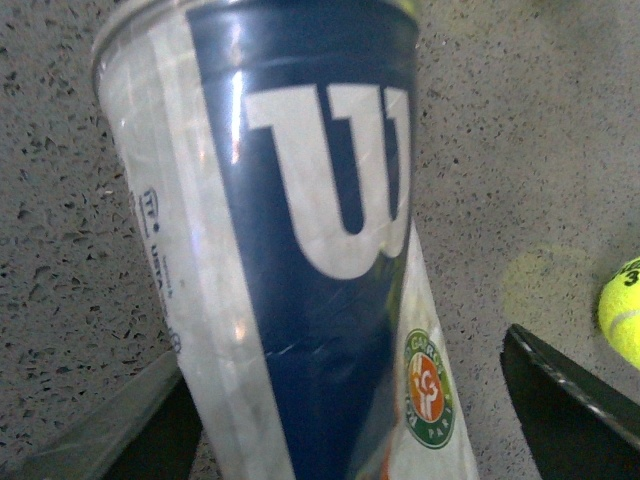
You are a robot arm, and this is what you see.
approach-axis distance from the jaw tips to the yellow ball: 84 mm
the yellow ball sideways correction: Right by 146 mm
